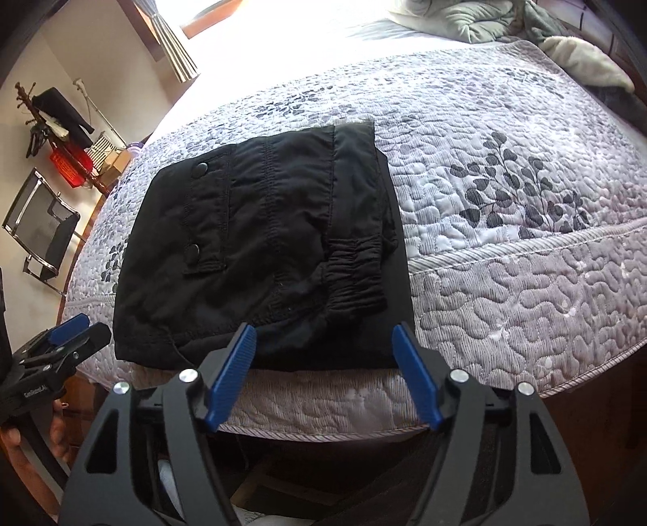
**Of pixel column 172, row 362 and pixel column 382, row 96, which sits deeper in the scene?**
pixel column 382, row 96

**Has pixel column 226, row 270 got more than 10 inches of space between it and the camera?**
no

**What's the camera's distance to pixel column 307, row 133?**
7.7 inches

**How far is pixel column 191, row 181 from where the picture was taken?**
8.1 inches

